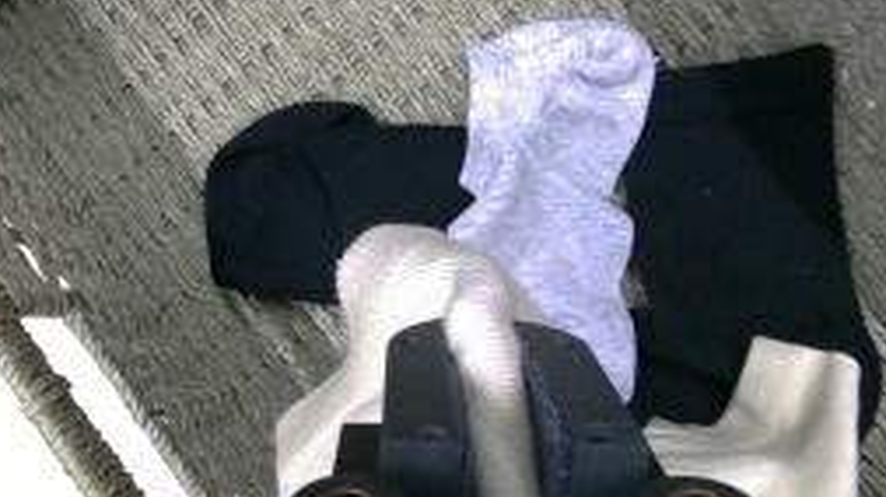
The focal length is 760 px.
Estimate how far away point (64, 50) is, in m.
0.309
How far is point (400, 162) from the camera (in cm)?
27.5
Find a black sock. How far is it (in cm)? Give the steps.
Location: (730, 173)
Opposite edges: (634, 246), (840, 239)
Size in pixels = √((840 - 634)² + (246 - 239)²) = 206 px
Actual size ≈ 7.0 cm
Depth = focal length × actual size / size in pixels = 760 × 7.0 / 206 = 25.8 cm
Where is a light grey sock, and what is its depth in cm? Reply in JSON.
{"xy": [562, 71], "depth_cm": 25.6}
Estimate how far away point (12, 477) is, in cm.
32.9
